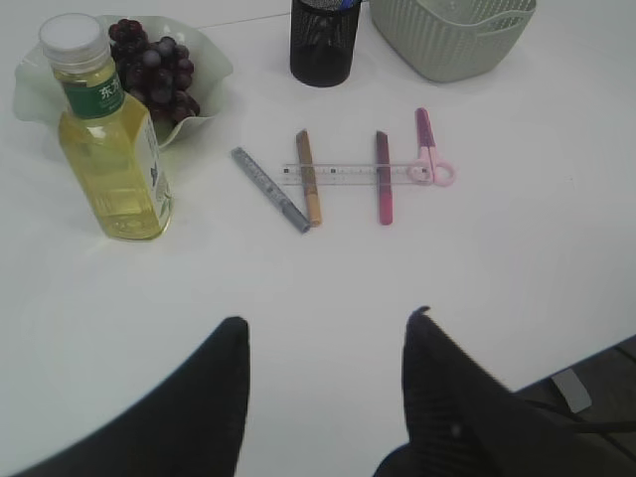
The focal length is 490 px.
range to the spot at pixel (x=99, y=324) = 41.8 centimeters
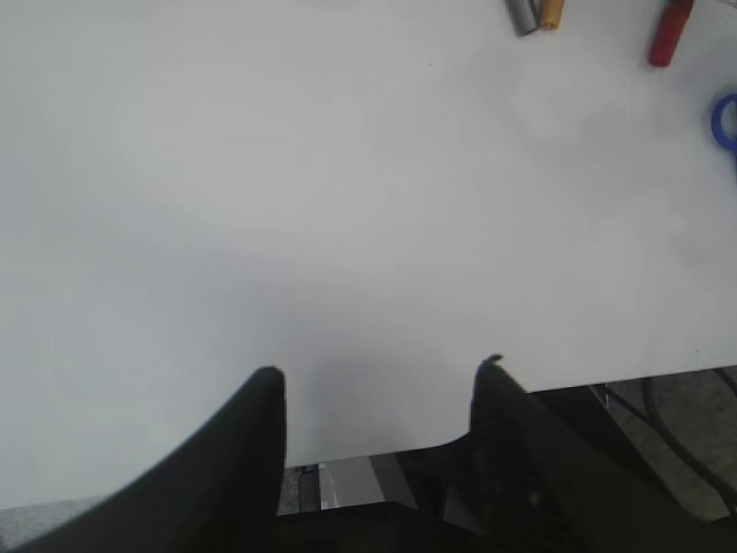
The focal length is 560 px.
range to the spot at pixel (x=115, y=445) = 30.9 centimeters
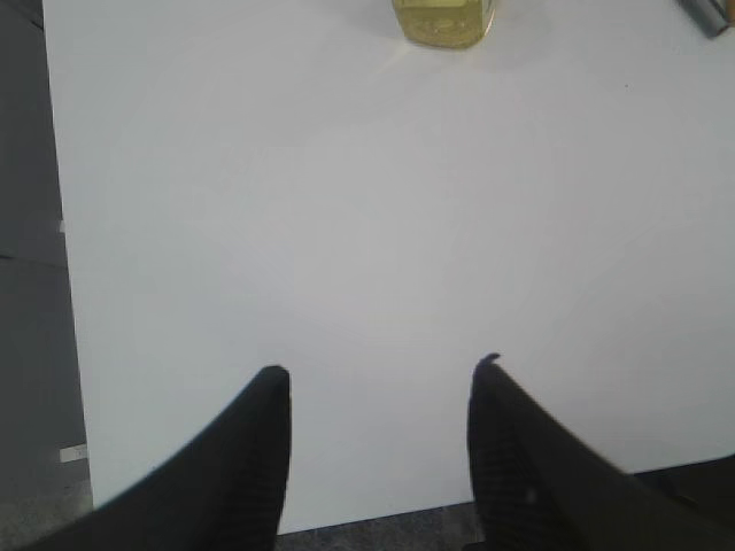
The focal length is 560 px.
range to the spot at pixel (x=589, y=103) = 35.5 centimeters
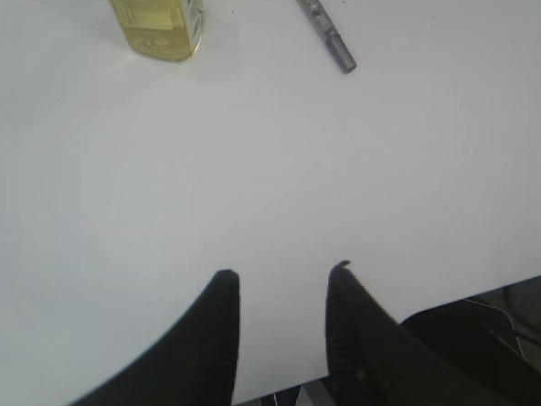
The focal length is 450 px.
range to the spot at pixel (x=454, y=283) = 36.3 centimeters
